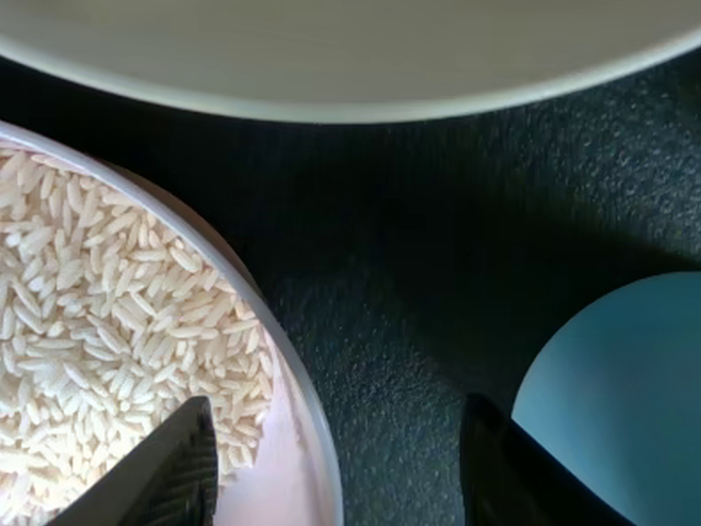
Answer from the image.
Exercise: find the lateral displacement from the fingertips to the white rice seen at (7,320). Left: 0.059m.
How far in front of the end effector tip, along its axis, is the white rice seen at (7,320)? About 0.014m.
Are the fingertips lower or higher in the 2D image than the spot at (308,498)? Higher.
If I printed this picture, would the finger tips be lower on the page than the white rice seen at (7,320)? Yes.
